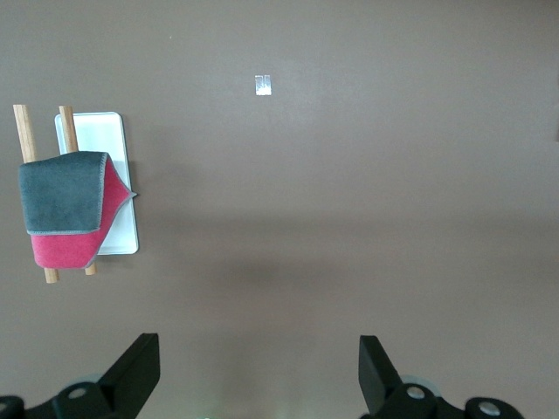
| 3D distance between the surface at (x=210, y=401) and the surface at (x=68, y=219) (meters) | 0.442 |
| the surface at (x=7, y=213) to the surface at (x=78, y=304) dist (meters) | 0.199 |
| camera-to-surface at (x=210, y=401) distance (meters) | 0.660 |
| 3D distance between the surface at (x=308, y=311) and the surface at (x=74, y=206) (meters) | 0.415 |
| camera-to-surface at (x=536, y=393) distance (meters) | 0.657 |
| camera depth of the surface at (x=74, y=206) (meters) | 0.457 |
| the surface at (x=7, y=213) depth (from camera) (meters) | 0.582 |
